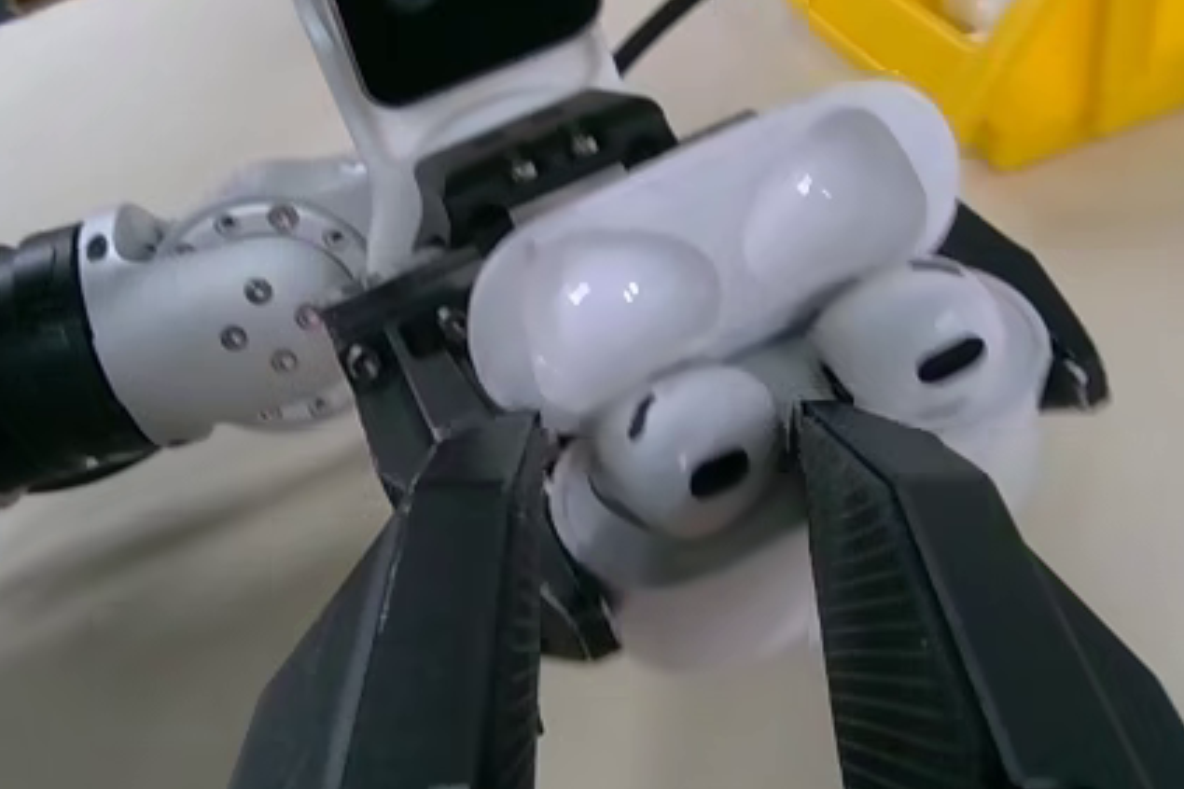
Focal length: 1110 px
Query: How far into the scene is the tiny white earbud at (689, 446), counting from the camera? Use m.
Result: 0.111 m or so.
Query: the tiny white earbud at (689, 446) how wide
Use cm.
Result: 2.0 cm wide.
